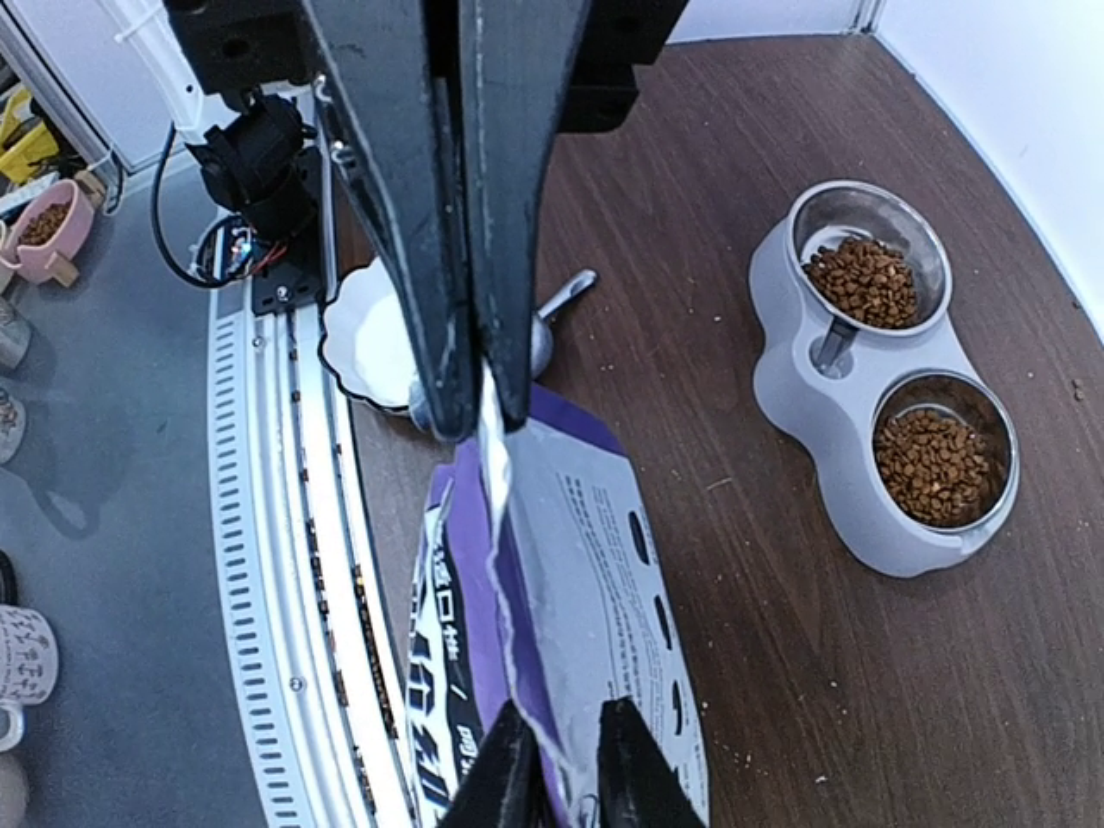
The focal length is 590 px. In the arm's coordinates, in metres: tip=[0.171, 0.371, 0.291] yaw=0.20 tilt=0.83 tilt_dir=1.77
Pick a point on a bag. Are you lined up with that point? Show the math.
Bag: pixel (552, 587)
Spot straight below the gripper: (569, 723)
Error right in the image ≈ -0.003 m
Error up in the image ≈ 0.026 m
Image right, in the arm's axes = (cos(yaw), sin(yaw)) = (cos(0.20), sin(0.20)) = (0.980, 0.199)
Image up, in the arm's axes = (-sin(yaw), cos(yaw)) = (-0.199, 0.980)
Move = error right × image right + error up × image up = -0.003 × (0.980, 0.199) + 0.026 × (-0.199, 0.980) = (-0.008, 0.025) m
New position = tip + move = (0.171, 0.371) + (-0.008, 0.025) = (0.163, 0.396) m
Distance to move = √((-0.008)² + 0.025²) = 0.026 m
Lined up (within 0.02 m)? 0.026 ≥ 0.02, so no
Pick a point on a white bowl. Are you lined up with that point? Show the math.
White bowl: pixel (371, 345)
Spot straight below the gripper: (569, 723)
Error right in the image ≈ -0.149 m
Error up in the image ≈ 0.235 m
Image right, in the arm's axes = (cos(yaw), sin(yaw)) = (cos(0.20), sin(0.20)) = (0.980, 0.199)
Image up, in the arm's axes = (-sin(yaw), cos(yaw)) = (-0.199, 0.980)
Move = error right × image right + error up × image up = -0.149 × (0.980, 0.199) + 0.235 × (-0.199, 0.980) = (-0.193, 0.201) m
New position = tip + move = (0.171, 0.371) + (-0.193, 0.201) = (-0.022, 0.572) m
Distance to move = √((-0.193)² + 0.201²) = 0.279 m
Lined up (within 0.02 m)? 0.279 ≥ 0.02, so no
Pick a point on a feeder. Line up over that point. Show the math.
Feeder: pixel (811, 432)
Spot straight below the gripper: (569, 723)
Error right in the image ≈ 0.169 m
Error up in the image ≈ 0.150 m
Image right, in the arm's axes = (cos(yaw), sin(yaw)) = (cos(0.20), sin(0.20)) = (0.980, 0.199)
Image up, in the arm's axes = (-sin(yaw), cos(yaw)) = (-0.199, 0.980)
Move = error right × image right + error up × image up = 0.169 × (0.980, 0.199) + 0.150 × (-0.199, 0.980) = (0.136, 0.181) m
New position = tip + move = (0.171, 0.371) + (0.136, 0.181) = (0.307, 0.552) m
Distance to move = √(0.136² + 0.181²) = 0.226 m
Lined up before moving (within 0.02 m)? 0.226 ≥ 0.02, so no
